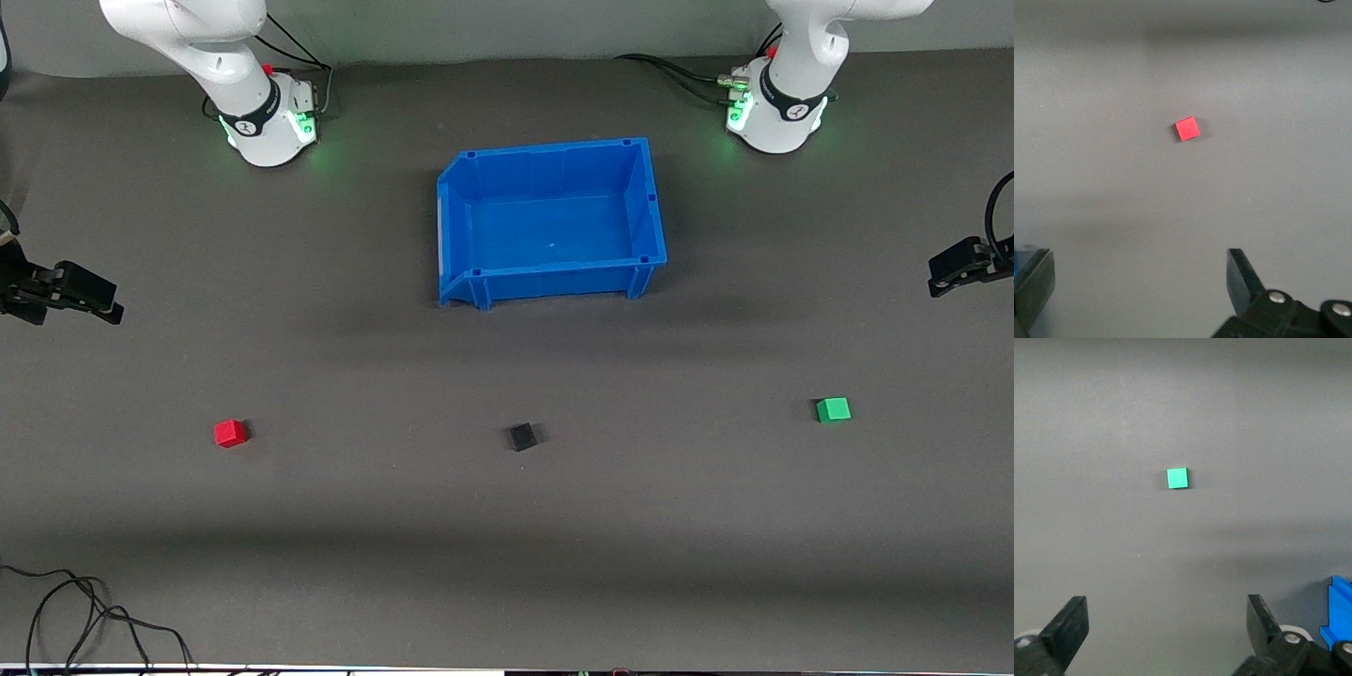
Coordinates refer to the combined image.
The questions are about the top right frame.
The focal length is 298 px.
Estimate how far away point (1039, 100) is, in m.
0.590
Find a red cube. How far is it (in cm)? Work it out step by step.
Location: (1187, 129)
Edges: (1184, 119), (1191, 138)
Size in pixels = √((1191 - 1184)² + (138 - 119)²) = 20 px
Actual size ≈ 3.9 cm
Depth = focal length × actual size / size in pixels = 298 × 3.9 / 20 = 58.1 cm
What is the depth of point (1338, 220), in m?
0.596
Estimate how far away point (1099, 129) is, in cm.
59.3
